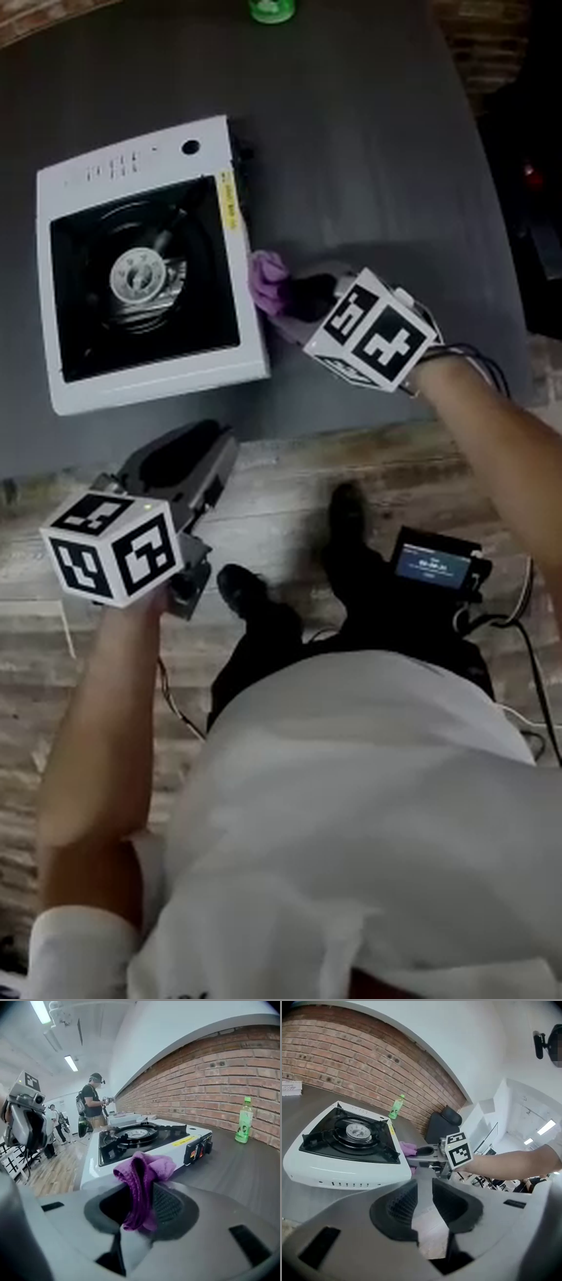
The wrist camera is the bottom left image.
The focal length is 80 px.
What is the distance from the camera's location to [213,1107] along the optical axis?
0.445 metres

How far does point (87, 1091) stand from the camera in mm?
1162

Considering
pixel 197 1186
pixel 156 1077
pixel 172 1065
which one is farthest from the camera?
pixel 156 1077

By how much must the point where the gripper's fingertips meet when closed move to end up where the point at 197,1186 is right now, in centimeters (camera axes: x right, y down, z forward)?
(12.7, 4.6, 3.3)

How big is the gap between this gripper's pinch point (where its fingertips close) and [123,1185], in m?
0.027

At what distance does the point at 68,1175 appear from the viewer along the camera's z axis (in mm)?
1193

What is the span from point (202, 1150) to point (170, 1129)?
0.106 metres

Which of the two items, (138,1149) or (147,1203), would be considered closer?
(147,1203)

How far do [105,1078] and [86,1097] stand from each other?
352.8cm

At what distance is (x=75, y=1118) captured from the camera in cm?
359.9

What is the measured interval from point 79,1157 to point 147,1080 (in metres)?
2.191

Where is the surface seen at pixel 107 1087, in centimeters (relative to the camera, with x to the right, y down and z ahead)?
(-167.0, -278.5, 367.3)

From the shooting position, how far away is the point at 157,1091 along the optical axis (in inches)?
37.20

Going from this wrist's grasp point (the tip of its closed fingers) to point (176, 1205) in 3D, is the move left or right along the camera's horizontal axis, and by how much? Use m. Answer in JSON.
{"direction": "right", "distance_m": 0.036}

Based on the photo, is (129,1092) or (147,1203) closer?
(147,1203)

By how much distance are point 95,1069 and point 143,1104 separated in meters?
4.223

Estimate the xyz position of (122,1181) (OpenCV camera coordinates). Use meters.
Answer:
(-0.021, 0.048, 0.091)

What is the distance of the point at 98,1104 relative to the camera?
1.326 m

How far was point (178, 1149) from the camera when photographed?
150mm

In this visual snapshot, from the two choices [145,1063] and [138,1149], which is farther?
[145,1063]

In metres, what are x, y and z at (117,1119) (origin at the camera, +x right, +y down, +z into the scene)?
(-0.402, -0.381, 1.404)

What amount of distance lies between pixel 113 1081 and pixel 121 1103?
97.2cm

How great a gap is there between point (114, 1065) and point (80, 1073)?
100.74 inches

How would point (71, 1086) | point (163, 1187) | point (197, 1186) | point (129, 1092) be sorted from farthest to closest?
point (71, 1086), point (129, 1092), point (197, 1186), point (163, 1187)

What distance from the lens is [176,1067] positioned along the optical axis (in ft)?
1.939

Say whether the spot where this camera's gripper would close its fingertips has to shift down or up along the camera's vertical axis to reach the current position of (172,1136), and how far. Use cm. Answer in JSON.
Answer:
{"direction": "up", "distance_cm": 6.1}

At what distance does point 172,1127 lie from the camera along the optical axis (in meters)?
0.201
